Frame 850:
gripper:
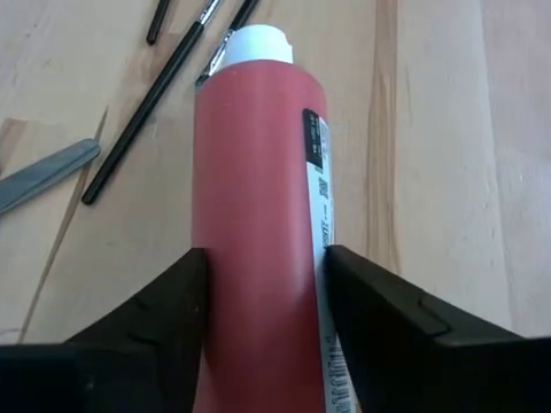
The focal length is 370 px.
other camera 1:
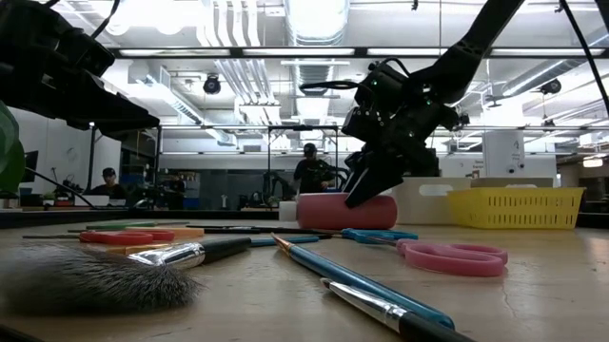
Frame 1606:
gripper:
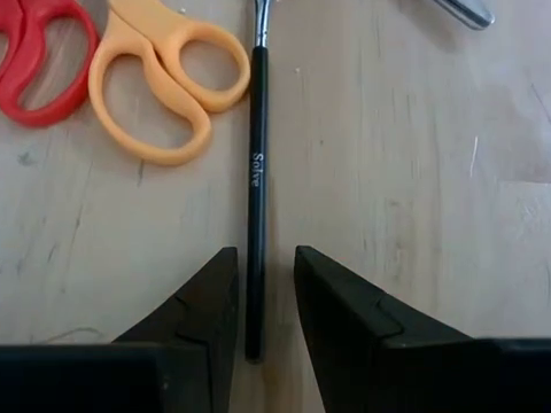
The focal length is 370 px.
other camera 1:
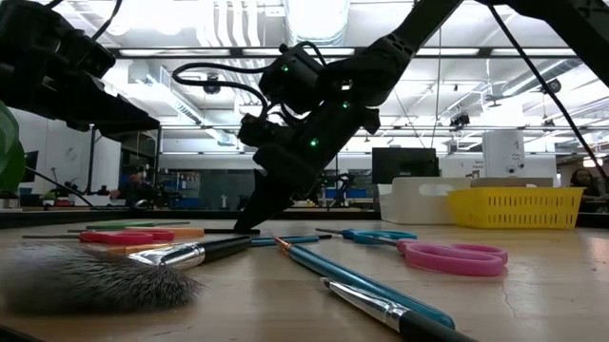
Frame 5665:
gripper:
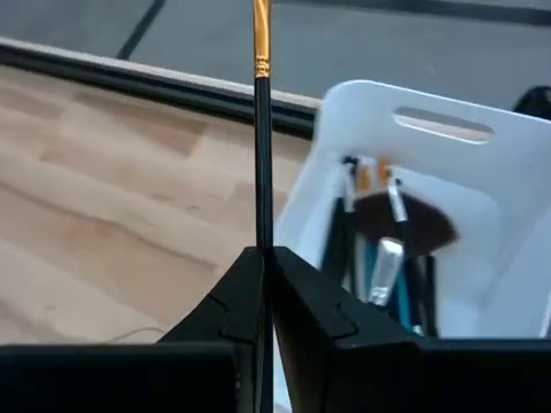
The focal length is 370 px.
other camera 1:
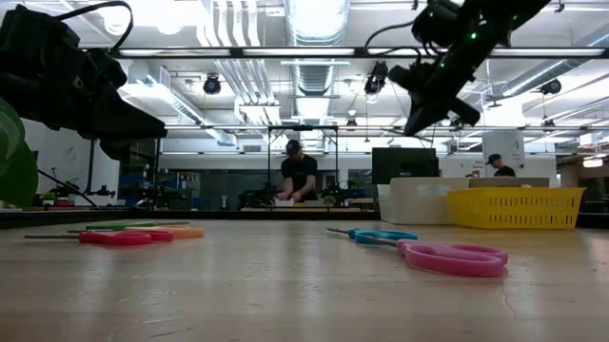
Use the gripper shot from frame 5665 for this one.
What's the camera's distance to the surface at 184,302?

28.4 cm

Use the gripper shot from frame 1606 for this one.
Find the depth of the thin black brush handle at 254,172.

11.9 cm

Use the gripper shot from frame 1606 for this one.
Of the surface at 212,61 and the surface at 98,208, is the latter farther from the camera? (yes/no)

no

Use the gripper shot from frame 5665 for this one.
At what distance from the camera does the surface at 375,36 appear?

128.6 cm

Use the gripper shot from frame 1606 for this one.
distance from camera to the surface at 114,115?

12.6 cm

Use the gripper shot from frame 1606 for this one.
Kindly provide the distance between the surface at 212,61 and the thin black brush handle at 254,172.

5.2 cm

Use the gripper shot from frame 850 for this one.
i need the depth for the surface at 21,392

3.2 cm

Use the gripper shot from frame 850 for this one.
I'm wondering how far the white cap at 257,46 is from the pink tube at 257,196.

5.3 cm

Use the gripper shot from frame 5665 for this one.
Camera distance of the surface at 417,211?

25.8 cm

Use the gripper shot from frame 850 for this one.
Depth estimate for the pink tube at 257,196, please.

9.9 cm

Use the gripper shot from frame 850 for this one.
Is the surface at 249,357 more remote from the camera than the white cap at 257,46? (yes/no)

no

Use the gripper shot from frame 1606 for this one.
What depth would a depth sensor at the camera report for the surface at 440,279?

11.8 cm

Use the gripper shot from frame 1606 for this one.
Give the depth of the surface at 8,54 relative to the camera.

12.7 cm

